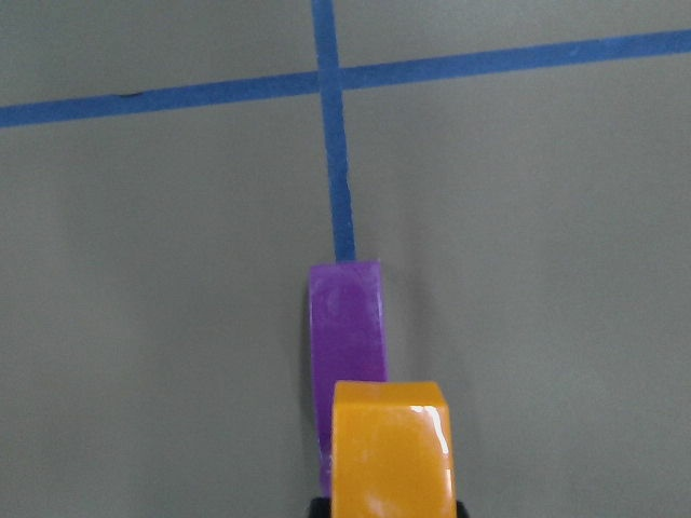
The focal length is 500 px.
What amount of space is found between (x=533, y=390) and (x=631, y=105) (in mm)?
137

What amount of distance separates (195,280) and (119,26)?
127mm

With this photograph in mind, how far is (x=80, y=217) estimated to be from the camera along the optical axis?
24.6 cm

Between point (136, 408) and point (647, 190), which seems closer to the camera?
point (647, 190)

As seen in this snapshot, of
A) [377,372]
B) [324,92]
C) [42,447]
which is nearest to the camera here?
[377,372]

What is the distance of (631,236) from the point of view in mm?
228

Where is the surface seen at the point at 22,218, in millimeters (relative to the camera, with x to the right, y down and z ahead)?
(-162, -19, 248)

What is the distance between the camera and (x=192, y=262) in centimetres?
24.3

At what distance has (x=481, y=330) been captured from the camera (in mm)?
235

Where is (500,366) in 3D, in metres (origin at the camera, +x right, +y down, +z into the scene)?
(0.073, 0.052, 0.236)

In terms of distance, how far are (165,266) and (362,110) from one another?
12.1cm

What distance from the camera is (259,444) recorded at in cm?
24.6

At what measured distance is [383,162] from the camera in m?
0.234

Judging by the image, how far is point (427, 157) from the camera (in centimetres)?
23.2

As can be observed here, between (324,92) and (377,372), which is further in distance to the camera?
(324,92)

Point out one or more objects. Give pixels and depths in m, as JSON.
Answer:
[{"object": "orange trapezoid", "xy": [389, 448], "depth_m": 0.137}]

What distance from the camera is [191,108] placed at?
0.782 feet

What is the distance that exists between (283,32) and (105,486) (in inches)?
9.51
